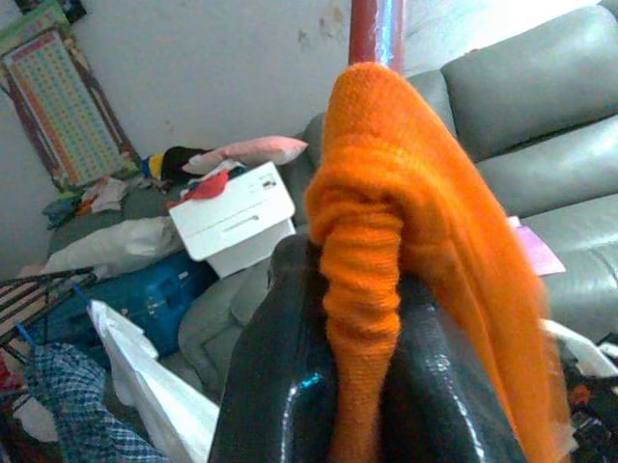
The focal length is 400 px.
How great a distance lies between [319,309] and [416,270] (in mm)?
23

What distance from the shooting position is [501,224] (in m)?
0.09

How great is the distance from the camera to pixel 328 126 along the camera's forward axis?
0.237 ft

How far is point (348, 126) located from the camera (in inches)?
2.65

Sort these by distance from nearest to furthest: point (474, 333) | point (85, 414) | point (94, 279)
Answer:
point (474, 333), point (85, 414), point (94, 279)

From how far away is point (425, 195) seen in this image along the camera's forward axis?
6.5 cm

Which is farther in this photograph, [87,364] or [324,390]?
[87,364]

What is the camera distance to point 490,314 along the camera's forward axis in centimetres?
8.9

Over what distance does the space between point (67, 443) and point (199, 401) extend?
0.25m

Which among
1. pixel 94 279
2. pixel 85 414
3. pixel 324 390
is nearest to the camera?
pixel 324 390

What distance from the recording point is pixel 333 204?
6.6 centimetres

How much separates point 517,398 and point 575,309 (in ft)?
3.10

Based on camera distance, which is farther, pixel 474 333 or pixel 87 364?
pixel 87 364

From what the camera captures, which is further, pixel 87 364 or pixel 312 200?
pixel 87 364

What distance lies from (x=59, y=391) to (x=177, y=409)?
23.0cm

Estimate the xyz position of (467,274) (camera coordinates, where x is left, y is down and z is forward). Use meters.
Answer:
(-0.033, 0.009, 0.082)

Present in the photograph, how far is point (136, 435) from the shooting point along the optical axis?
2.489 feet

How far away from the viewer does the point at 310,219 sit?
0.07 metres

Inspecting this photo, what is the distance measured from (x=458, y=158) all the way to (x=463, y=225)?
1.3cm

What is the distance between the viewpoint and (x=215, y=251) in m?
1.22

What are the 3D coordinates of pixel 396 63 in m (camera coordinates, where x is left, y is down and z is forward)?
(-0.022, -0.043, 0.098)

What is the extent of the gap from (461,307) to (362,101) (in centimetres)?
4.7

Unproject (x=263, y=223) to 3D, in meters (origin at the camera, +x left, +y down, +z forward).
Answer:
(0.151, -0.025, 1.251)
